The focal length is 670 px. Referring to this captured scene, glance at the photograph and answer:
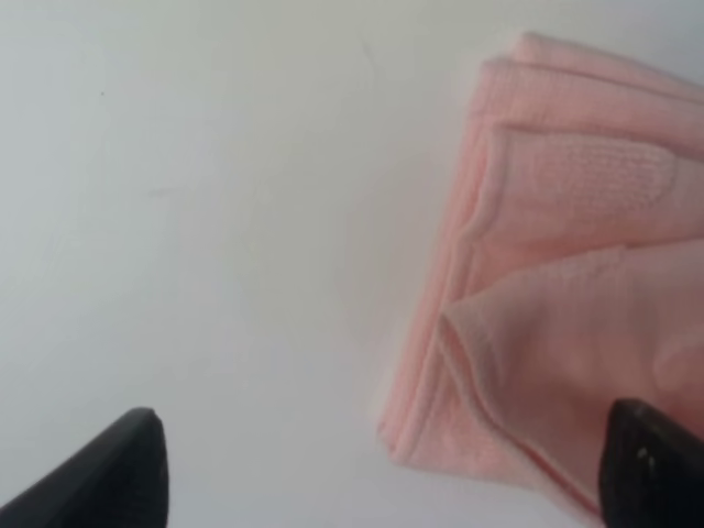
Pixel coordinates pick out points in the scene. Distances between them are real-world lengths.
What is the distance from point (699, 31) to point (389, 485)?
0.169 meters

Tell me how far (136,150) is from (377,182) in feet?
0.231

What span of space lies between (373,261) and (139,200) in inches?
2.84

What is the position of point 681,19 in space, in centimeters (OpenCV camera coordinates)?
(9.2, -6.7, 18.8)

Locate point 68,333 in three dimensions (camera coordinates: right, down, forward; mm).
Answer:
(-88, 23, 210)

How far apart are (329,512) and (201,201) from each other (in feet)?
0.378

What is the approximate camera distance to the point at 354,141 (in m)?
0.195

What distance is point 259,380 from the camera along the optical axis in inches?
8.54

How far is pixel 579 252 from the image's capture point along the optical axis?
20.2 centimetres

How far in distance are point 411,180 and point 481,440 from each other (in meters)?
0.087

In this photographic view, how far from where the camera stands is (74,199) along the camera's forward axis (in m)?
0.198

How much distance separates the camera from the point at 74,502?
7.9cm

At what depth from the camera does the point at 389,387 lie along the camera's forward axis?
0.219 metres

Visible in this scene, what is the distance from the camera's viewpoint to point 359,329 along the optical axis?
212 millimetres

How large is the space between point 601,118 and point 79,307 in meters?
0.165

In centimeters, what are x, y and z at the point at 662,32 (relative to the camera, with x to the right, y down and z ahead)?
(8.7, -6.4, 18.9)

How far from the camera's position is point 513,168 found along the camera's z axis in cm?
19.6

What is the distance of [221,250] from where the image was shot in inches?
8.03
